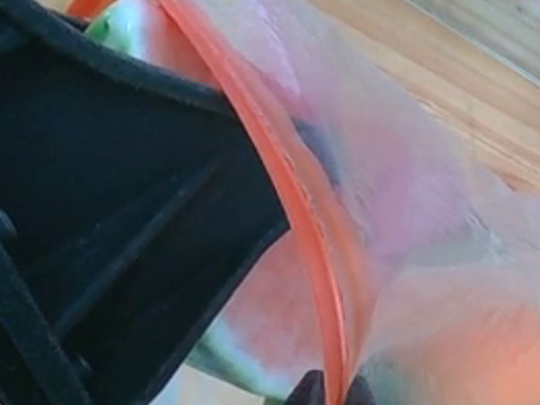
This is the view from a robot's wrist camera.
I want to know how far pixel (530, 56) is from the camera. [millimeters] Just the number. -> 410
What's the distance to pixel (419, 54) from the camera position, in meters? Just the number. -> 0.441
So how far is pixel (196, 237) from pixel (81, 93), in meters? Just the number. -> 0.037
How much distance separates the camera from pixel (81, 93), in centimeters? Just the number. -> 12.3
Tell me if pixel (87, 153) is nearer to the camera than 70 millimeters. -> No.
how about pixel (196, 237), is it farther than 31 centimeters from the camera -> No.
